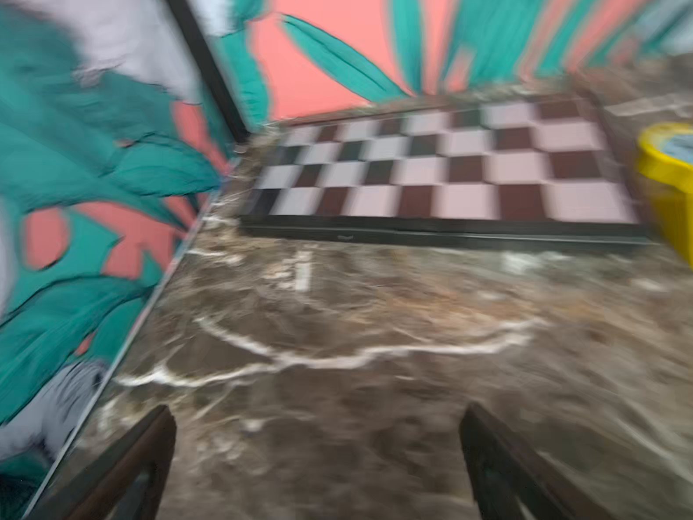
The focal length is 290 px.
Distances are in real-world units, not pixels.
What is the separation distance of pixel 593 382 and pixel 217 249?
28.0 centimetres

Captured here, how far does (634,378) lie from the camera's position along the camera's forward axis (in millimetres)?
157

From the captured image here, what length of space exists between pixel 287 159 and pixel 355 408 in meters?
0.220

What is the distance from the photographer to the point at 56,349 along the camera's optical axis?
22.4cm

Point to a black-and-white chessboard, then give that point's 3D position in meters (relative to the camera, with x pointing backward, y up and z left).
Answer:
(440, 169), at (-0.234, 0.066, -0.071)

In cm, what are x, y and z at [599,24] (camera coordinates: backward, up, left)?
(-31.7, 22.0, -25.0)

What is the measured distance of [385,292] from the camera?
0.213 m

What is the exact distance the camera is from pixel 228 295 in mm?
239

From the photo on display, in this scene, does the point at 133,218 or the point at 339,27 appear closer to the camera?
the point at 133,218

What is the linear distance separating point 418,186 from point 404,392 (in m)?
0.136

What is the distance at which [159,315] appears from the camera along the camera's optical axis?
0.786 feet

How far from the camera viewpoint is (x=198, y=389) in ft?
0.635

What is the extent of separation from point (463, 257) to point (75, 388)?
1.115ft

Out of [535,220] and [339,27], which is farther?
[339,27]

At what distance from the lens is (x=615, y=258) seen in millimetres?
196

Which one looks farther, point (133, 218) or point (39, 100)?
point (133, 218)

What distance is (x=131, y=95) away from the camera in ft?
0.939

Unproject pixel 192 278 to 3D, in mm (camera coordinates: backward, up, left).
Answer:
(-259, -15, 142)
